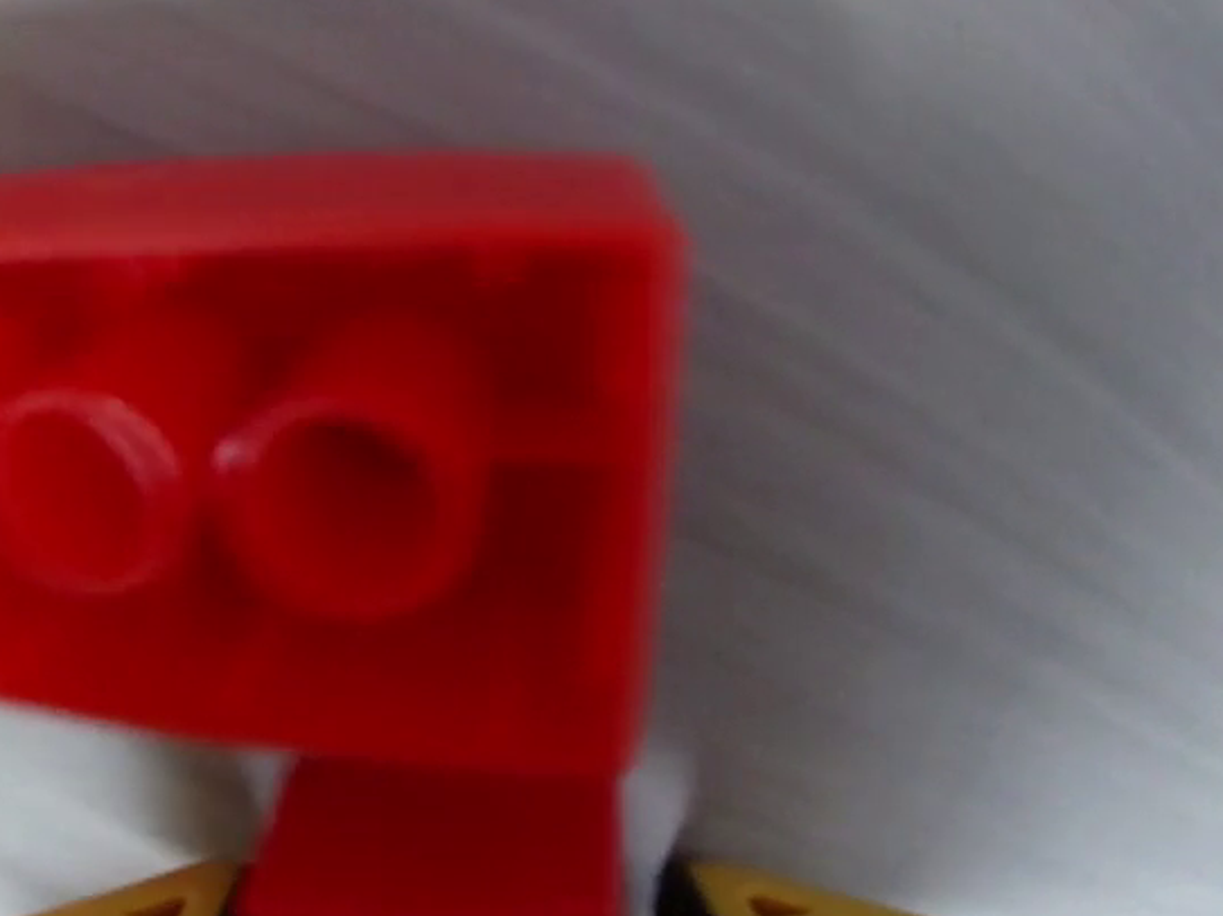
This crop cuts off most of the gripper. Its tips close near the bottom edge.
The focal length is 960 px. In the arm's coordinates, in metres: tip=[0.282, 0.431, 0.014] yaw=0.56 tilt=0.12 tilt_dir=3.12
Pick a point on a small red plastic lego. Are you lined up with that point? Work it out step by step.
Small red plastic lego: at (429, 914)
Spot straight below the gripper: (504, 910)
Error right in the image ≈ -0.004 m
Error up in the image ≈ 0.019 m
Image right, in the arm's axes = (cos(yaw), sin(yaw)) = (cos(0.56), sin(0.56)) = (0.847, 0.531)
Image up, in the arm's axes = (-sin(yaw), cos(yaw)) = (-0.531, 0.847)
Move = error right × image right + error up × image up = -0.004 × (0.847, 0.531) + 0.019 × (-0.531, 0.847) = (-0.013, 0.014) m
New position = tip + move = (0.282, 0.431) + (-0.013, 0.014) = (0.269, 0.445) m
Distance to move = √((-0.013)² + 0.014²) = 0.019 m
Lined up (within 0.02 m)? 0.019 < 0.02, so yes
